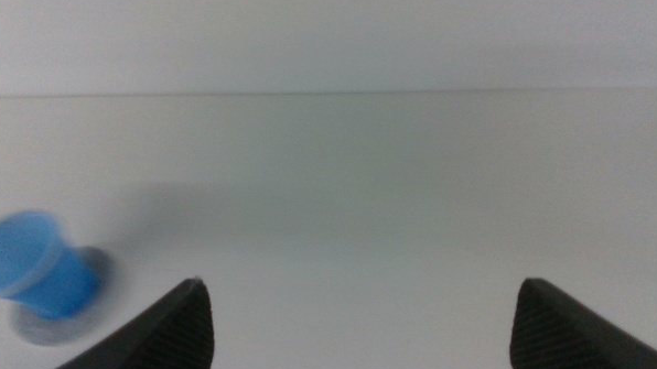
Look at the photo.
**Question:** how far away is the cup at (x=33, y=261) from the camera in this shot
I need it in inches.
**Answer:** Roughly 14.6 in.

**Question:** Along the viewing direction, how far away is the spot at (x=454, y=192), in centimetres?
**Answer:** Roughly 45.2 cm.

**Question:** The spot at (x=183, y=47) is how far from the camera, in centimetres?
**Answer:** Roughly 52.4 cm.

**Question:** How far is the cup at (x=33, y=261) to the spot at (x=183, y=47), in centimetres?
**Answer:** Roughly 26.1 cm.

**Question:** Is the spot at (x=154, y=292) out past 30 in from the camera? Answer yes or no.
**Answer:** No.

